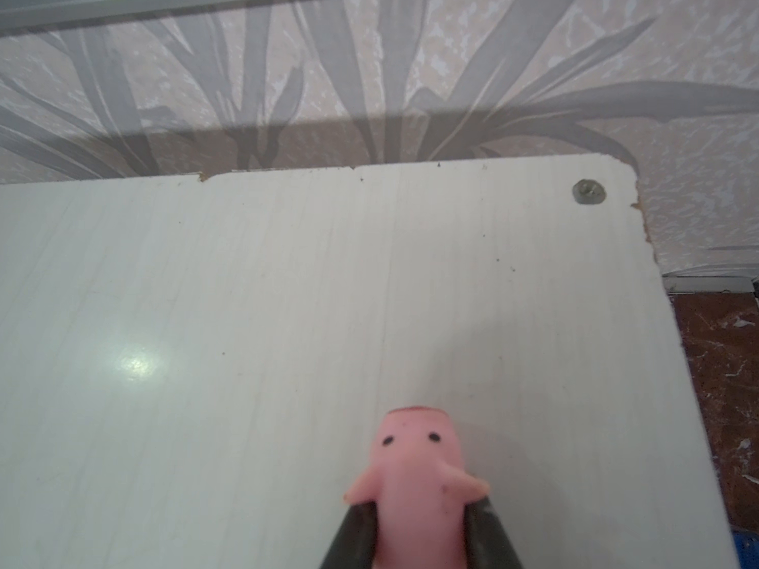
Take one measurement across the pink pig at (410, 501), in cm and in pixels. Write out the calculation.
True size ≈ 2.9 cm
Edges: (346, 501), (474, 501)
Size in the image = 474 - 346 = 128 px
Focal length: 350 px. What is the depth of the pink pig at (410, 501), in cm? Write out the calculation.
Distance from the camera = focal length · true size / size in the image = 350 · 2.9 / 128 = 7.9 cm
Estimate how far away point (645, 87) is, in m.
0.28
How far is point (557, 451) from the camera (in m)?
0.10
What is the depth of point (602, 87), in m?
0.28
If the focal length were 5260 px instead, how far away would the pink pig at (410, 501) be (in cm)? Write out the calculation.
Distance from the camera = focal length · true size / size in the image = 5260 · 2.9 / 128 = 119.2 cm
